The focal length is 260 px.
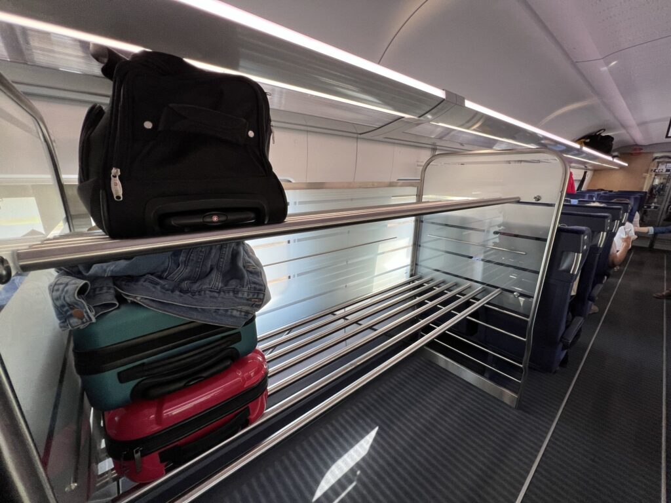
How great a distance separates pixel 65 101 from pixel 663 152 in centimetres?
1221

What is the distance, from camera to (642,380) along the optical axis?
230cm

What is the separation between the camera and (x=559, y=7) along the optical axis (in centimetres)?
154

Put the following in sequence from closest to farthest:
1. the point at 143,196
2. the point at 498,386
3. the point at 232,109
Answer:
the point at 143,196 < the point at 232,109 < the point at 498,386

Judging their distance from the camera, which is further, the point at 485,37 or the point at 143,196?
the point at 485,37

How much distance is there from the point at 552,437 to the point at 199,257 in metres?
2.44

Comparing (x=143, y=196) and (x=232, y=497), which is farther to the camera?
(x=232, y=497)

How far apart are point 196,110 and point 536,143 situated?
4461mm

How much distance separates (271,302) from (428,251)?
1.56m

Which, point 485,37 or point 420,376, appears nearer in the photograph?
point 485,37

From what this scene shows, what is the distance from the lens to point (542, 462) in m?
1.60

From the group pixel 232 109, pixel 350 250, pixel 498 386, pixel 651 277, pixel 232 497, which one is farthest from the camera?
pixel 651 277

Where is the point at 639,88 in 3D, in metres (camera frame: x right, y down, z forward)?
(3.36, -1.80, 2.91)

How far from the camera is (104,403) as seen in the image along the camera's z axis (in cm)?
70

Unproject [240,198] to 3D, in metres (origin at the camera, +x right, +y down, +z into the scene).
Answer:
(-0.24, -0.13, 0.66)

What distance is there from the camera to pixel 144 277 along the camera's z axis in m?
0.75

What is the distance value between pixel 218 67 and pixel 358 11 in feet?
2.52

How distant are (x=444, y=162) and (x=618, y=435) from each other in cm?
231

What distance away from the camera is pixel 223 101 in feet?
2.27

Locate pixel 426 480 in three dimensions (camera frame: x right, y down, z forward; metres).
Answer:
(0.52, 1.31, 1.50)

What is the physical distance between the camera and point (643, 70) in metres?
2.40

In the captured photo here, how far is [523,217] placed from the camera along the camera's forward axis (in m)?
2.01

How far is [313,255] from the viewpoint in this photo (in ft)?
7.82
